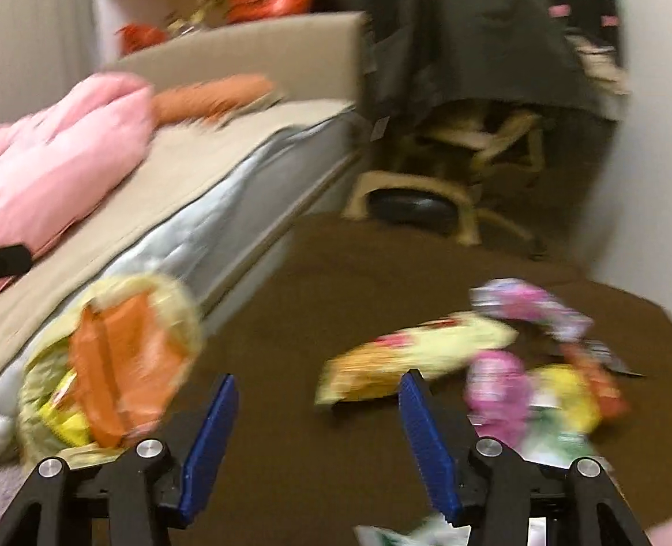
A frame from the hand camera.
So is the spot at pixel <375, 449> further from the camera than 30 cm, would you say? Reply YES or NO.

NO.

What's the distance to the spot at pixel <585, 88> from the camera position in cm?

64.1 cm.

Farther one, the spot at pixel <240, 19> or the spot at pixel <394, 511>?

The spot at pixel <240, 19>.

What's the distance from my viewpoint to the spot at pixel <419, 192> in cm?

93.1 cm.

